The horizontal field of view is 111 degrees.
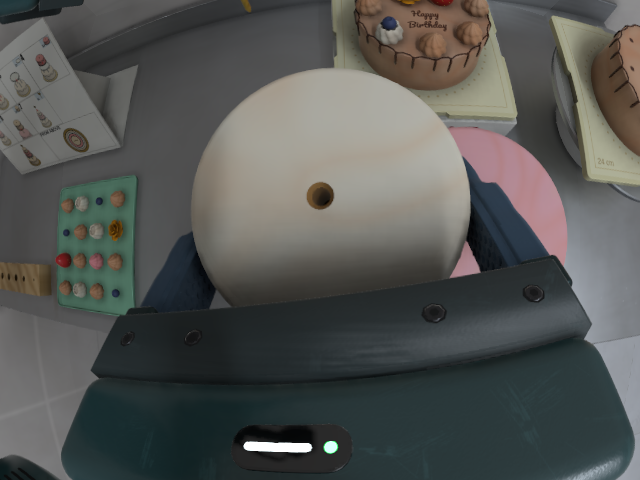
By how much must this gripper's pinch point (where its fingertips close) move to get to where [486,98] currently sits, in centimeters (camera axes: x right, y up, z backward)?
(21.1, 16.3, -21.7)

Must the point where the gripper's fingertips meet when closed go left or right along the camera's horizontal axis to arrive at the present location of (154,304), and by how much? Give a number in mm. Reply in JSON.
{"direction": "left", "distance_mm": 61}

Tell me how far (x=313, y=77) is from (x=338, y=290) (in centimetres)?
7.5

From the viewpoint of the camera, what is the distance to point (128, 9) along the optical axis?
45.5 cm

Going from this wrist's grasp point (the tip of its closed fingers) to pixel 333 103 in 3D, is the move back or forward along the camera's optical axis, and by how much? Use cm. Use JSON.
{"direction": "back", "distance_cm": 4.3}

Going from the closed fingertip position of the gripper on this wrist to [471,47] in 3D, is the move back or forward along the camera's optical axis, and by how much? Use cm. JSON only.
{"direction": "forward", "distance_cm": 15.6}

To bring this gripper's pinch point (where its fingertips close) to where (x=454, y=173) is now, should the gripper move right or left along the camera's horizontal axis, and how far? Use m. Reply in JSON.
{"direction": "right", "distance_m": 0.037}

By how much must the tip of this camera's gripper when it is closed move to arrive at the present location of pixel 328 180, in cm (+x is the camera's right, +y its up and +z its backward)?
(-0.4, -0.2, 4.4)

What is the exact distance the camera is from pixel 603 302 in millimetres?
382

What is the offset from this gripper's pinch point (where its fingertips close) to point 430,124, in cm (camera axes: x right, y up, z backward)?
(3.0, 1.7, 4.9)

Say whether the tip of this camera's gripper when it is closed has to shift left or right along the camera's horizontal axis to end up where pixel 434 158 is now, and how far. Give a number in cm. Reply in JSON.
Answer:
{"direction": "right", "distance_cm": 3.1}

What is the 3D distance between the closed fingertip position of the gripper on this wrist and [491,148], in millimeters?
130

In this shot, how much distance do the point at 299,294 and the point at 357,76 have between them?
0.078 metres

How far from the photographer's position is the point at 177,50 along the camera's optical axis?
0.547m

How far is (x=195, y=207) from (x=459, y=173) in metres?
0.093

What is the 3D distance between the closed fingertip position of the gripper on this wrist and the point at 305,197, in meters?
0.045

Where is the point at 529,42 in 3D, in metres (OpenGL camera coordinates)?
(0.366, 0.345, -0.425)

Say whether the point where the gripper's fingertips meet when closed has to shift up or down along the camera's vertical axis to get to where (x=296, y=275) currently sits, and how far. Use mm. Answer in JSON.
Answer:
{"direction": "down", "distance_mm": 33}

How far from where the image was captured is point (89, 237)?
1.806ft

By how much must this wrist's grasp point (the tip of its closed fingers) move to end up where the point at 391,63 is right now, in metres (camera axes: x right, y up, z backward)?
(0.079, 0.188, -0.199)
